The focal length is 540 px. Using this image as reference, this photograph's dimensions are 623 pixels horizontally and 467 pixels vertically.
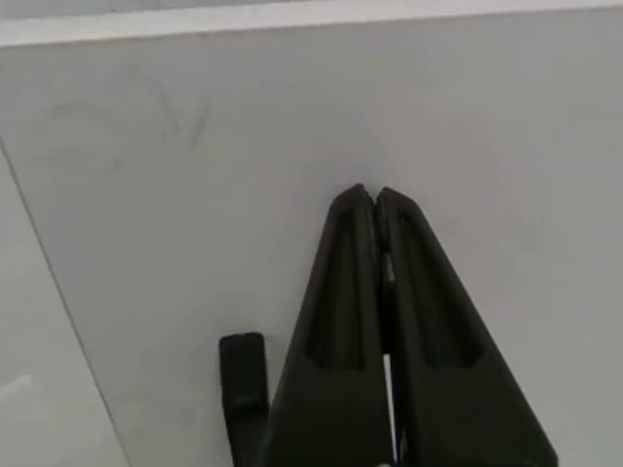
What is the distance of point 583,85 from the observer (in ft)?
0.388

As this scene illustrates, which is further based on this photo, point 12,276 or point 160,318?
point 12,276

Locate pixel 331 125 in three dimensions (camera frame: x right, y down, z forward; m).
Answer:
(0.005, -0.024, 0.122)

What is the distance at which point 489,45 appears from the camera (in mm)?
113

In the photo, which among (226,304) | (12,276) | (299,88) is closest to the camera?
(299,88)

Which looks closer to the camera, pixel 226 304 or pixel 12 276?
pixel 226 304

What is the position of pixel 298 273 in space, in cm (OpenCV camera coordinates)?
(-0.3, 1.0, 14.0)

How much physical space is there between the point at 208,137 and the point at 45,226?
43mm

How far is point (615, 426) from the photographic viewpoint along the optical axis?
0.577ft

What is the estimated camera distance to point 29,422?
87.1 centimetres

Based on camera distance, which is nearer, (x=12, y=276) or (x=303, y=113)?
(x=303, y=113)

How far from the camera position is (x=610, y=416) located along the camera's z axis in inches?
6.76

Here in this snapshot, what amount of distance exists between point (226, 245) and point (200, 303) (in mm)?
19

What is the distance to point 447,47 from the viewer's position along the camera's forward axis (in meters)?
0.113

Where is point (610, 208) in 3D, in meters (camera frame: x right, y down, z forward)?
(0.077, -0.006, 0.134)

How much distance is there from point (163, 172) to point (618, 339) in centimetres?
13.4

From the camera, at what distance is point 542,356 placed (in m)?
0.158

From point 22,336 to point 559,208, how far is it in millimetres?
1076

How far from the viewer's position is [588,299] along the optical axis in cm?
14.7

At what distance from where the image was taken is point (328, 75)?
116 mm

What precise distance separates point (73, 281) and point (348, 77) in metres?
0.082

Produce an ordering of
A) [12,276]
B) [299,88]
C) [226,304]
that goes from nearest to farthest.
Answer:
[299,88], [226,304], [12,276]

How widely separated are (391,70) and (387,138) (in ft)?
0.052
